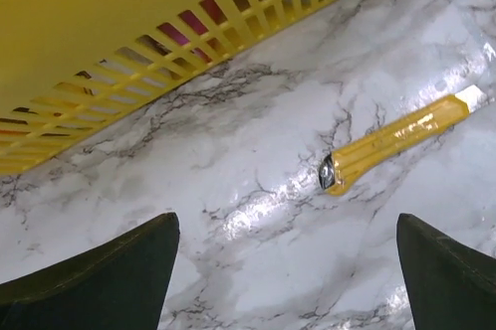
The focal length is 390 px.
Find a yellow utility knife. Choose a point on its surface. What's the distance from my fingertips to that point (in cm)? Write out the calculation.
Where the fingertips would meet: at (285, 222), depth ≈ 14.9 cm
Yellow utility knife: at (352, 161), depth ≈ 30.6 cm
Ahead = object depth − fingertip depth = 30.6 − 14.9 = 15.7 cm
Right of the fingertips ≈ 4.5 cm
Down from the fingertips ≈ -2.8 cm
Distance = √(ahead² + right² + down²) = √(15.7² + 4.5² + (-2.8)²) = 16.6 cm
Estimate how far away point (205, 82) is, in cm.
34.2
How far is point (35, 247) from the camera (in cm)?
35.8
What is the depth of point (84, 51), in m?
0.22
